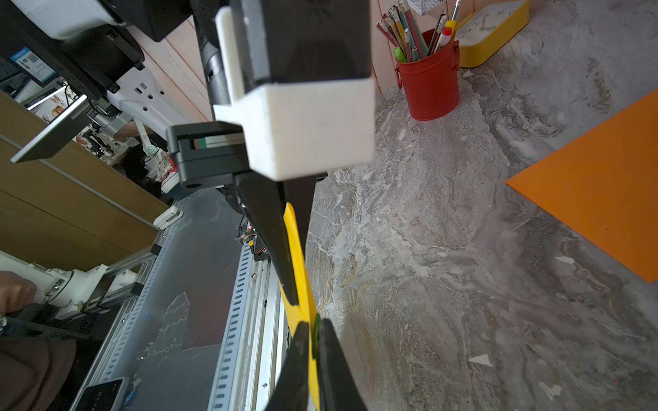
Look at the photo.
Q: Could you check if the surface at (436, 287) is closer to the camera than 0.13 meters? Return a boolean.
A: False
Q: Camera-to-surface at (218, 387) range in metres? Tell me briefly.
A: The surface at (218, 387) is at a depth of 0.364 meters.
Q: What's the camera's distance to the surface at (363, 226) in metres? Answer in a sentence.
A: The estimated depth of the surface at (363, 226) from the camera is 0.395 meters.
Q: Seen from the camera, which is farther off, the surface at (357, 304) or the surface at (354, 211)? Answer in a sentence.
A: Checking the surface at (357, 304) against the surface at (354, 211), the farther from the camera turns out to be the surface at (354, 211).
